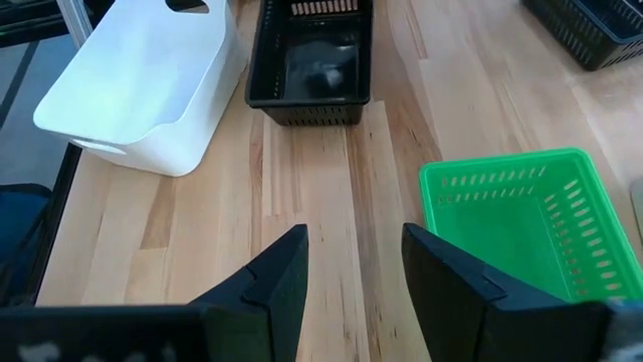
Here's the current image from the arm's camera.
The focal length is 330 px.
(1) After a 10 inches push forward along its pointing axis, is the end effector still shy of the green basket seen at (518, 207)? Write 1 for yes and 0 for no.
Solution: 0
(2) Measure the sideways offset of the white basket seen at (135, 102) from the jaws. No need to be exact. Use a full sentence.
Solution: To be in line with the white basket seen at (135, 102), the fingertips should slide 9 inches left.
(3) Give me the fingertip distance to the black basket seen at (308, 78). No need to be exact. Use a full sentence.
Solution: Measured at the fingertips, my distance to the black basket seen at (308, 78) is 12 inches.
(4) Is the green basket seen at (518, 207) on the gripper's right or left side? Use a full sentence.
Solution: Relative to my fingers, the green basket seen at (518, 207) is on my right.
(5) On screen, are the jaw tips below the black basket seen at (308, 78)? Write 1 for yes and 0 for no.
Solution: 1.
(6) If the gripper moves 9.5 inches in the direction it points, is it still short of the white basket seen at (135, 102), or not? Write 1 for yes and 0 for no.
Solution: 1
